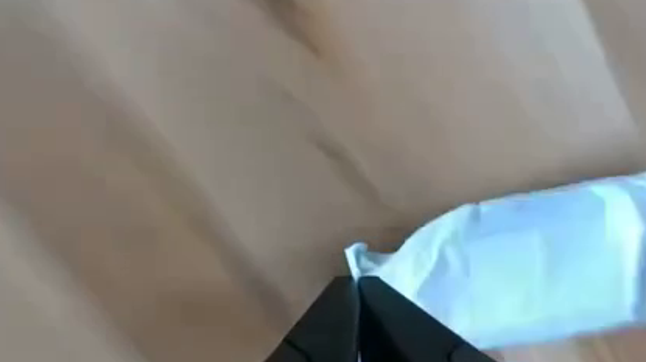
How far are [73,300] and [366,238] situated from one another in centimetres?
7.6

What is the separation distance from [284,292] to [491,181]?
0.056m

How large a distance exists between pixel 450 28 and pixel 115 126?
7.5 centimetres

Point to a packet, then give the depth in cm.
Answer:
(539, 264), 11.7 cm

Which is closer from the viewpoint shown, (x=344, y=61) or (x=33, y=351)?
(x=344, y=61)

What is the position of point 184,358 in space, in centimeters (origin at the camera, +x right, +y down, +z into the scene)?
(-3.7, 4.7, 13.0)

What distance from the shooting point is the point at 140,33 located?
0.106m

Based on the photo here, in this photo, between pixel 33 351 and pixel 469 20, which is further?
pixel 33 351

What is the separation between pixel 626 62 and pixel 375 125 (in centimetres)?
5.3

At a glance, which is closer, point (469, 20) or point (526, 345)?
point (469, 20)

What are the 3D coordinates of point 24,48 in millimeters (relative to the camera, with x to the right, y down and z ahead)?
(-64, -28, 107)

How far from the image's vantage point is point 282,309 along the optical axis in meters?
0.125

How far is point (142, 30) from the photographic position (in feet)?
0.348

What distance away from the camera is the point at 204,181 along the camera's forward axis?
11.5 cm

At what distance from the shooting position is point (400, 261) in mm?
117

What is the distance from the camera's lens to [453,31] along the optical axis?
105 millimetres

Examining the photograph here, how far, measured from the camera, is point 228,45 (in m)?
0.107

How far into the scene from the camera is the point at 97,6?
0.105 meters
